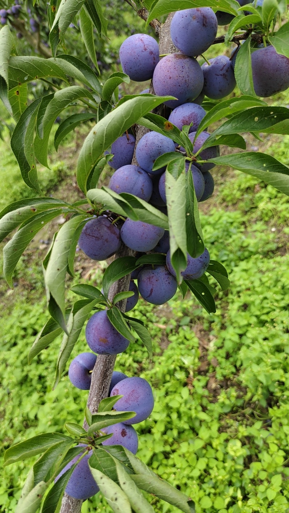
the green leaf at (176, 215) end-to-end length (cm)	11
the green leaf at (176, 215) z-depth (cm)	36
